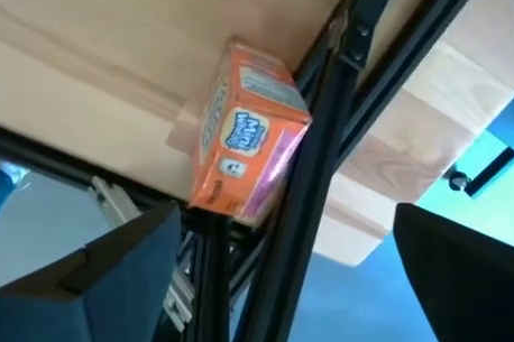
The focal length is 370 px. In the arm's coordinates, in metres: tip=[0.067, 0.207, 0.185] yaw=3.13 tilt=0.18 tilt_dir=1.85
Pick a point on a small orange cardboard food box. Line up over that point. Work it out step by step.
Small orange cardboard food box: pixel (242, 137)
Going straight down, the gripper lands at: (270, 115)
Error right in the image ~ -0.013 m
Error up in the image ~ -0.010 m
Image right, in the arm's axes = (cos(yaw), sin(yaw)) = (cos(3.13), sin(3.13)) = (-1.000, 0.012)
Image up, in the arm's axes = (-sin(yaw), cos(yaw)) = (-0.012, -1.000)
Move = error right * image right + error up * image up = -0.013 * (-1.000, 0.012) + (-0.010) * (-0.012, -1.000) = (0.013, 0.010) m
Goal = tip + move = (0.067, 0.207) + (0.013, 0.010) = (0.080, 0.217) m
Distance to move = sqrt(0.013**2 + 0.010**2) = 0.016 m
Already lined up (within 0.02 m)? 0.016 < 0.02, so yes
